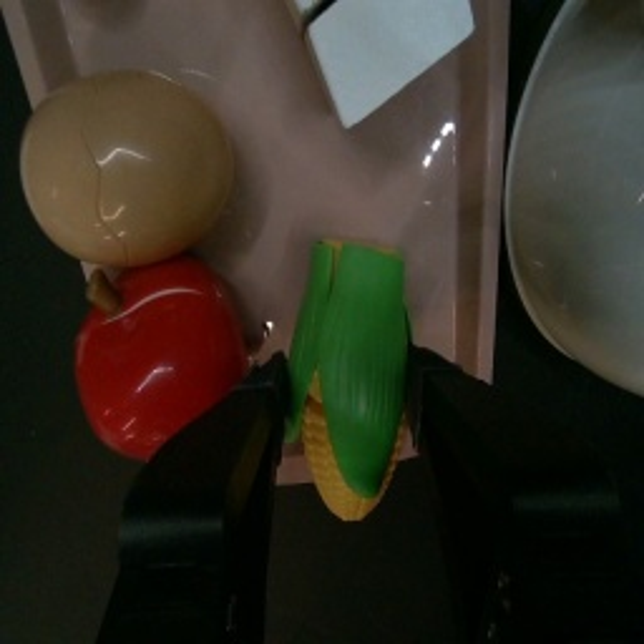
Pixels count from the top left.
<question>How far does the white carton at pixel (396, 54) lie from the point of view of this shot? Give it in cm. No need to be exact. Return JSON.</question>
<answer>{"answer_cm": 9}</answer>
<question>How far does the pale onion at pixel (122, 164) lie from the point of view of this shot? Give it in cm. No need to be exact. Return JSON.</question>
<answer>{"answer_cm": 10}</answer>
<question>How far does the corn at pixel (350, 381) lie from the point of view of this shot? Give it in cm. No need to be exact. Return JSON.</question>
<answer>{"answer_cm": 12}</answer>
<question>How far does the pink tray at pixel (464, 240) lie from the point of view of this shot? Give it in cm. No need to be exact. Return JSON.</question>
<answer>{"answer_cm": 15}</answer>
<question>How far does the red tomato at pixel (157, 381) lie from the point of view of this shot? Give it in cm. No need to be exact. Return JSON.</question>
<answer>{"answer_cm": 12}</answer>
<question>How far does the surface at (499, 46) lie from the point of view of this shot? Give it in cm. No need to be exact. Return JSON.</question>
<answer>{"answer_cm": 12}</answer>
